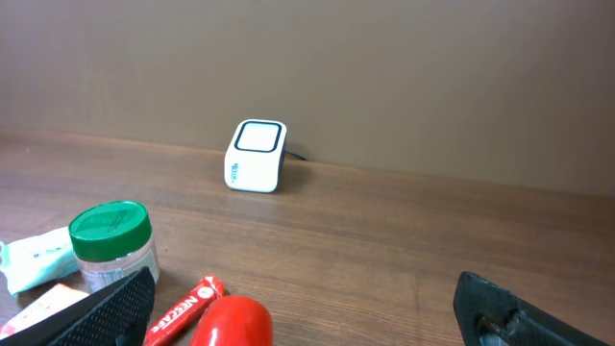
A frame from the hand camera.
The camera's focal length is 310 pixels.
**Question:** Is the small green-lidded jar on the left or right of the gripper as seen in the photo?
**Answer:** left

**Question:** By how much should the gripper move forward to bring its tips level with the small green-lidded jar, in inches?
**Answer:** about 6.1 inches

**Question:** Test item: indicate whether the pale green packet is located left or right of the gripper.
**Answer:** left

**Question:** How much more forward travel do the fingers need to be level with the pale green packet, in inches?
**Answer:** about 6.9 inches

